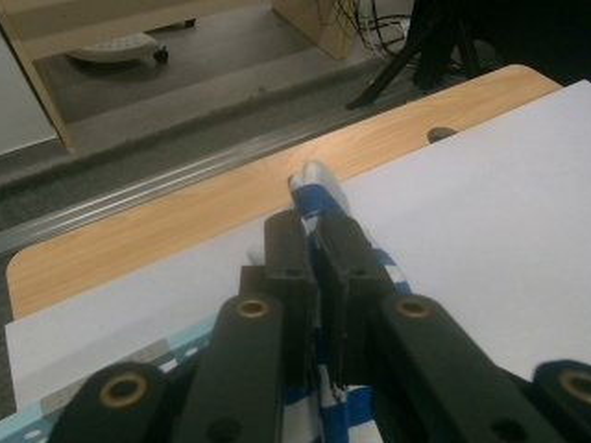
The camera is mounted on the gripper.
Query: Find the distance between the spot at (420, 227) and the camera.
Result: It's 430 millimeters away.
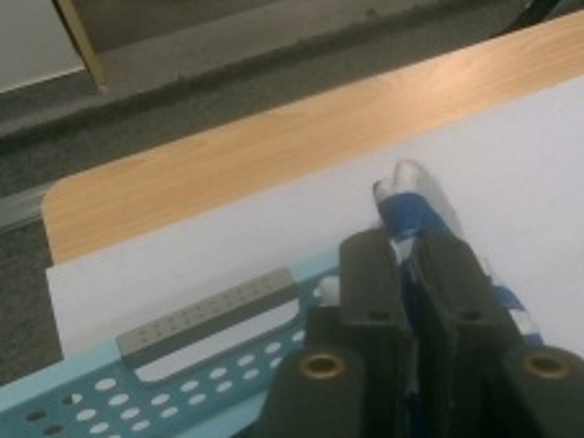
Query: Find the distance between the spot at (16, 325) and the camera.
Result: It's 1046 millimeters away.
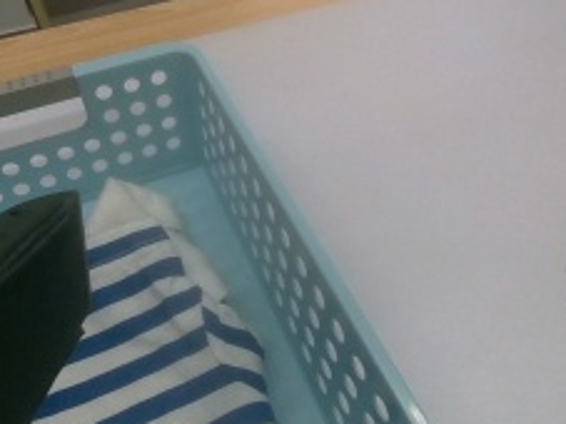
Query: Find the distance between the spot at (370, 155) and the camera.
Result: It's 345 millimeters away.
